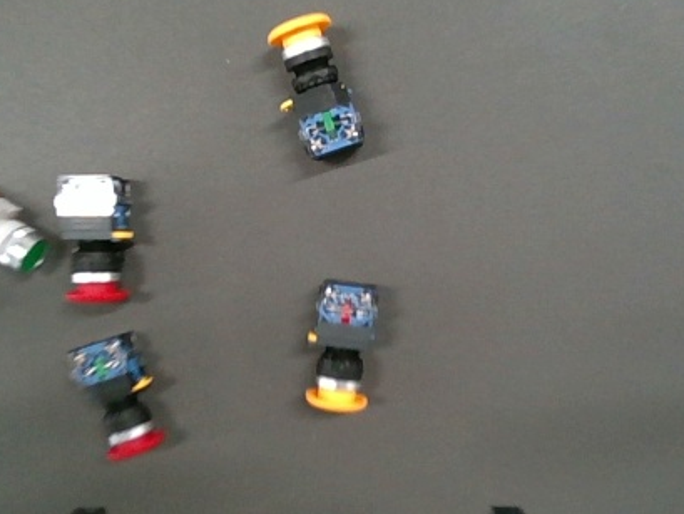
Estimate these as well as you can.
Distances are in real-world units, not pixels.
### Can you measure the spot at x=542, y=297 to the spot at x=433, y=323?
about 0.071 meters

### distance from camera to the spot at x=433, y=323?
about 0.418 meters

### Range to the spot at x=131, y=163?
about 0.417 meters

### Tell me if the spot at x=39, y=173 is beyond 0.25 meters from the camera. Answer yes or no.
yes

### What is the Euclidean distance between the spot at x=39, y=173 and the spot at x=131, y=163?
about 0.062 meters

